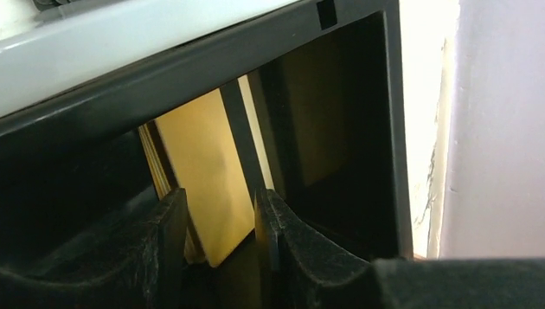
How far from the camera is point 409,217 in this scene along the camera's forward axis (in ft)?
0.50

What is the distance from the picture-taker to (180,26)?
70mm

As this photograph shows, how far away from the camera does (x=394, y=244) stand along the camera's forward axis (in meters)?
0.15

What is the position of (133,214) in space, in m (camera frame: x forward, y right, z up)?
(0.152, -0.058, -0.025)

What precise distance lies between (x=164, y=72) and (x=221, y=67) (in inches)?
0.52

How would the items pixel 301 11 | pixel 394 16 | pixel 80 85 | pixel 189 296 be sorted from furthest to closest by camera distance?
pixel 189 296, pixel 394 16, pixel 301 11, pixel 80 85

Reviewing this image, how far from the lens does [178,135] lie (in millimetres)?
152

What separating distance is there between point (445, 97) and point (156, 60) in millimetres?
331

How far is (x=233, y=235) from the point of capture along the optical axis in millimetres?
184

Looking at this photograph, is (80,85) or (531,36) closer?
(80,85)

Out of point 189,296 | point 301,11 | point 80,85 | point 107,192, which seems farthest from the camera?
point 189,296

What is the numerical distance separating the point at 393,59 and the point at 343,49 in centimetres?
1.7

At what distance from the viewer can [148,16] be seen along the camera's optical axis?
2.57 inches

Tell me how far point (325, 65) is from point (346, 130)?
0.085 feet

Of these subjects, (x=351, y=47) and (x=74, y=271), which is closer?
(x=74, y=271)

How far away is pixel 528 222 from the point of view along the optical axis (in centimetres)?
35.2

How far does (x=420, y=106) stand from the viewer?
0.31m

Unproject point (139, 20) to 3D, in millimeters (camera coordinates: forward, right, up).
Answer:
(64, -24, 24)

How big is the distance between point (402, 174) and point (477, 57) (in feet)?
0.85

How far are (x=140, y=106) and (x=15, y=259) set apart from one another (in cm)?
9.9

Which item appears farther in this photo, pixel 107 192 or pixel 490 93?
pixel 490 93

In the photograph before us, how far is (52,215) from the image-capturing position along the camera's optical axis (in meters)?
0.13

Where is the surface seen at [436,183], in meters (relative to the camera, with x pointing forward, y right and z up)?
(0.367, 0.153, -0.027)
